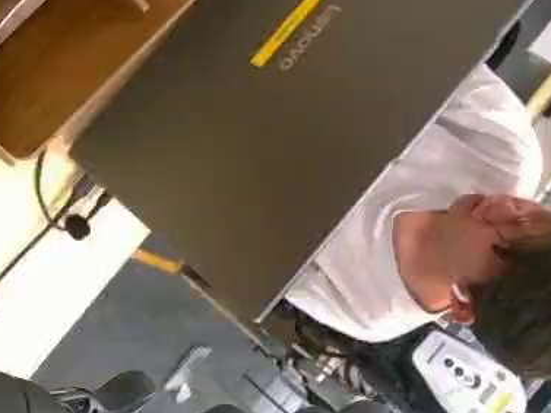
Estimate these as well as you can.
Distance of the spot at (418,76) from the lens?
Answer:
I'd say 15.9 inches.
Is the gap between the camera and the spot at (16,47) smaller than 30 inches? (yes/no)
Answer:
yes
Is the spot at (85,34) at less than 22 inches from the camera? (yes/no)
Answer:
yes
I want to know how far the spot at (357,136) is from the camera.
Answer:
Its depth is about 15.8 inches.
